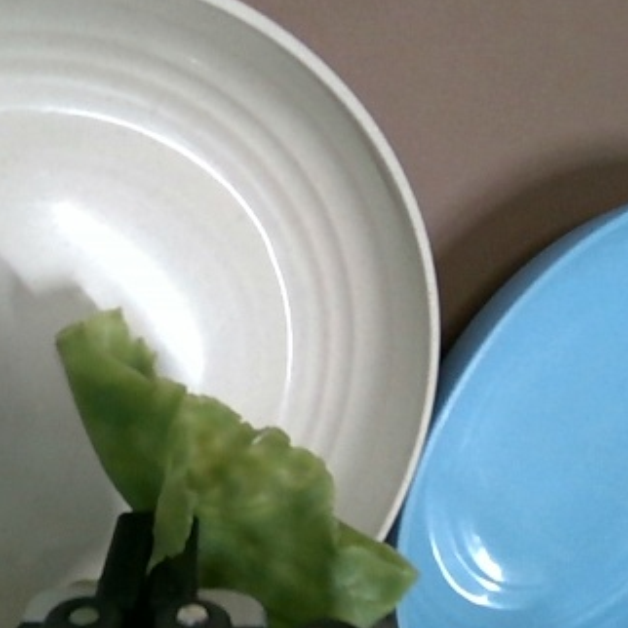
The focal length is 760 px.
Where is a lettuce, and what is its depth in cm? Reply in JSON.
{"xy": [184, 459], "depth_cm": 14.9}
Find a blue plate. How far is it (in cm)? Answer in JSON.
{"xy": [621, 453], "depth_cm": 27.7}
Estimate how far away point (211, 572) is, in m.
0.144
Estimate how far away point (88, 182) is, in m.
0.170
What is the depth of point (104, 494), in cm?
19.1
